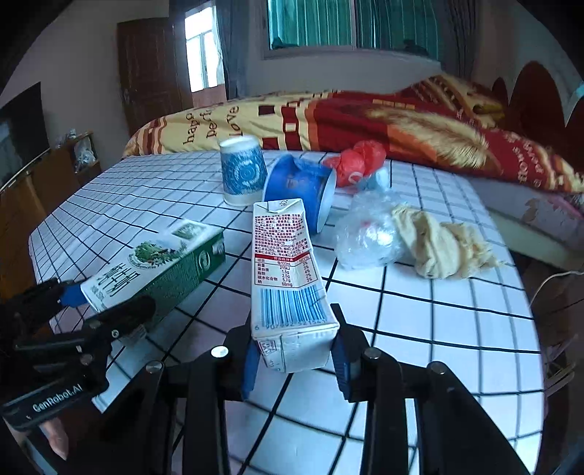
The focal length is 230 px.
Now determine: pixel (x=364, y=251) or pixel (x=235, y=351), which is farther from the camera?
Pixel (x=364, y=251)
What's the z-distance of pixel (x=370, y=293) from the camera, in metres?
0.171 m
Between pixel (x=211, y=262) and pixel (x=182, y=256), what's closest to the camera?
Pixel (x=182, y=256)
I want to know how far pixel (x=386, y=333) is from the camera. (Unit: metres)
0.143 m
